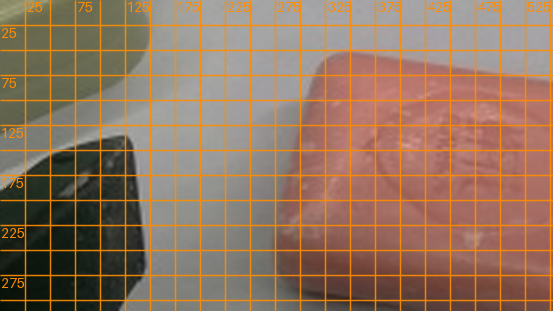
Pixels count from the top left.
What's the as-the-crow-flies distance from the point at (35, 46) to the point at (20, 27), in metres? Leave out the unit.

0.007

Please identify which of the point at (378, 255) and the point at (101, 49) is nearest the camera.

point at (378, 255)

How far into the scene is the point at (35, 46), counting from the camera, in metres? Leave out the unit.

0.154

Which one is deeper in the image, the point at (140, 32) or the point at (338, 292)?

point at (140, 32)

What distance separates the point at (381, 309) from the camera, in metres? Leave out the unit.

0.138

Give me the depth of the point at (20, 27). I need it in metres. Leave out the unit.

0.149

